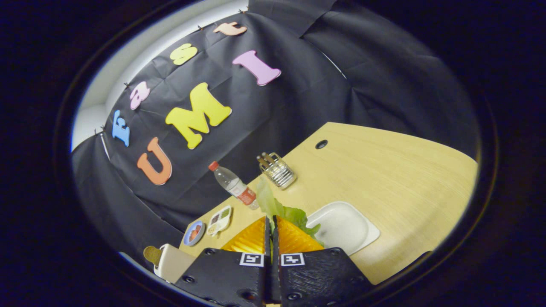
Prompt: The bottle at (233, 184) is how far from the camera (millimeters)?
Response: It's roughly 405 mm from the lens.

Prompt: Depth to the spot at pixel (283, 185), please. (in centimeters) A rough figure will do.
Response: Approximately 44 cm.

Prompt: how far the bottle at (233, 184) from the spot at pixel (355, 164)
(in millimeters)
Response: Around 367 mm.

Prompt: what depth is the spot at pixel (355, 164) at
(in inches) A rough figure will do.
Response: The camera is 13 in from the spot at pixel (355, 164).

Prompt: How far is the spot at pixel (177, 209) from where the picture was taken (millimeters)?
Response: Somewhere near 724 mm.

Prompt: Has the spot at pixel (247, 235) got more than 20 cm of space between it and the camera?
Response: no

